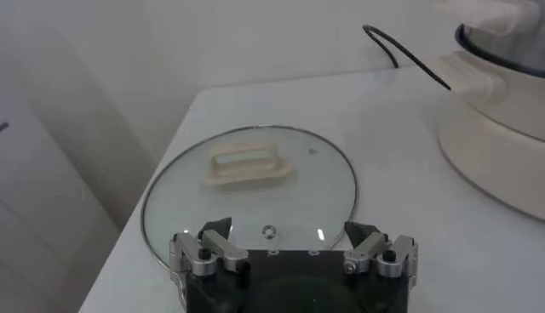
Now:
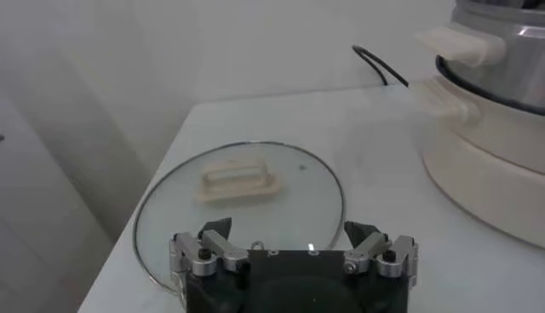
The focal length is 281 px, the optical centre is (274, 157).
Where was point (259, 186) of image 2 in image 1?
[269, 169]
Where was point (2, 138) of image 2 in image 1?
[6, 125]
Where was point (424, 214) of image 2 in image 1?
[441, 197]
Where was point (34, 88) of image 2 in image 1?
[36, 75]
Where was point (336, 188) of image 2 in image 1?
[349, 171]
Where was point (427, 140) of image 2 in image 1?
[444, 121]
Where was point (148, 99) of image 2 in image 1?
[152, 85]
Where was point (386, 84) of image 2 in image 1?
[397, 67]
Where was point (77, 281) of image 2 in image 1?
[86, 268]
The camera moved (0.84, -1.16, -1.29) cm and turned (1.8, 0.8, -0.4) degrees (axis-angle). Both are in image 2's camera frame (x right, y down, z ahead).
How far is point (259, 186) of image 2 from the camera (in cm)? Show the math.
Same point in image 1: (269, 169)
Lens distortion: small
Corrected for the turn = (269, 169) rotated by (-1.8, -0.8, 0.4) degrees = (265, 178)
Parallax in y = 178 - 186 = -8 px, too small to triangulate
Depth ≈ 36.1 cm
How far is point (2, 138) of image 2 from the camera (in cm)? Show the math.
Same point in image 1: (6, 125)
Lens distortion: small
Corrected for the turn = (6, 125) rotated by (-1.8, -0.8, 0.4) degrees = (-1, 132)
Parallax in y = 132 - 138 = -6 px, too small to triangulate
Depth ≈ 49.7 cm
